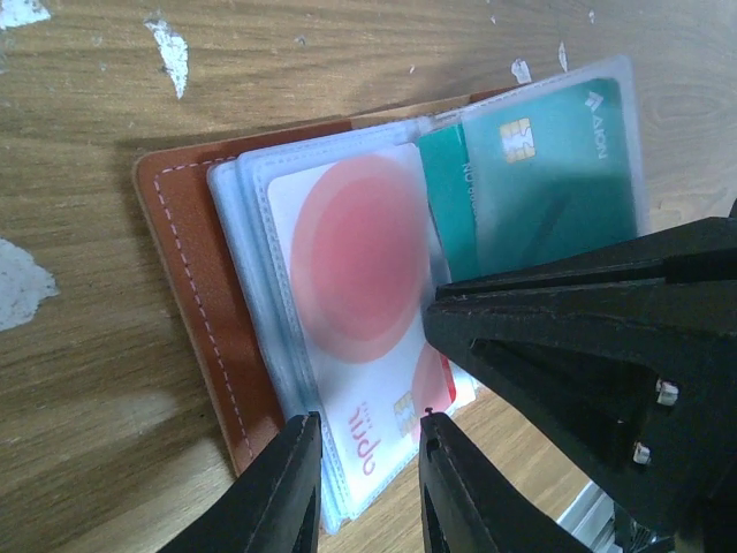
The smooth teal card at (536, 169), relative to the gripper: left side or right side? Right
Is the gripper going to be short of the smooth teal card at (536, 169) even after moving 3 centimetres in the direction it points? Yep
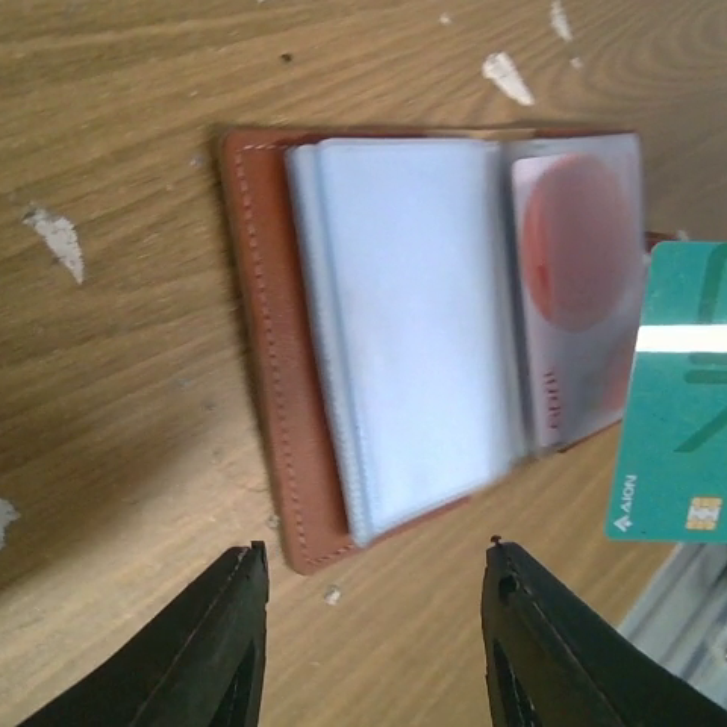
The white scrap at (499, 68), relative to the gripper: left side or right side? Right
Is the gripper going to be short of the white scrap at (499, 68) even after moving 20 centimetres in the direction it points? Nope
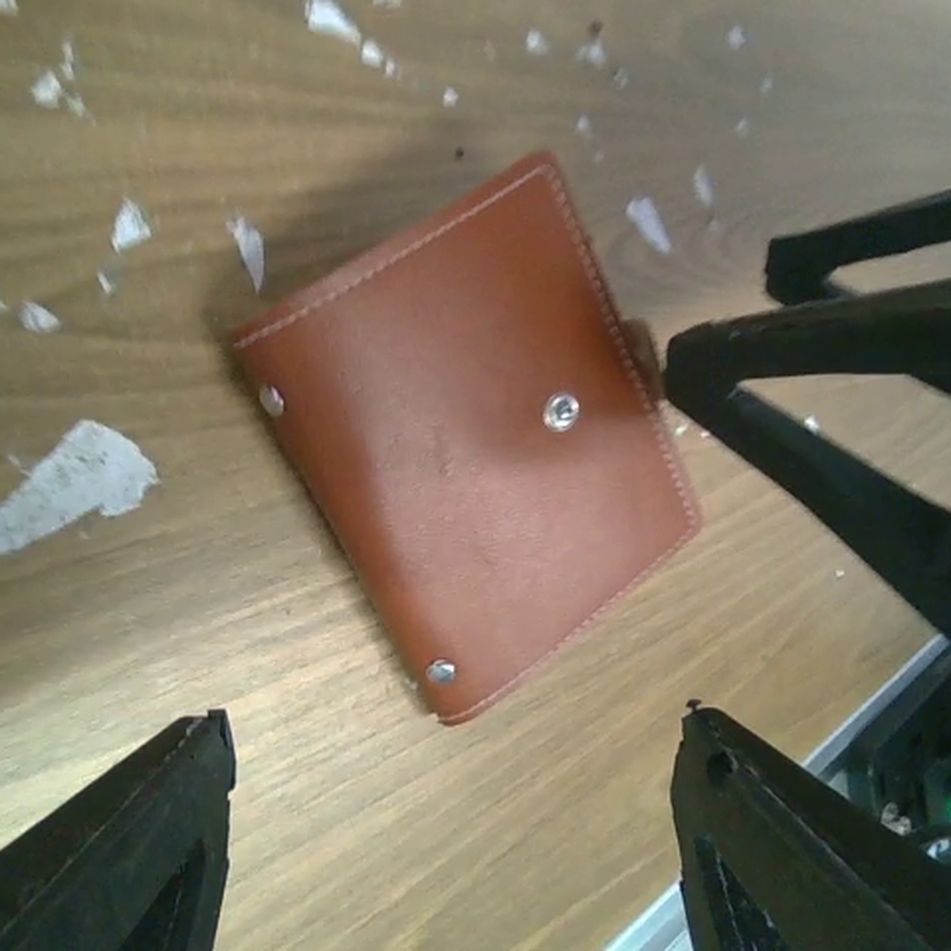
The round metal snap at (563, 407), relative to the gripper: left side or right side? Right
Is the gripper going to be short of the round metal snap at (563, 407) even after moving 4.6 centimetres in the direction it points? Yep
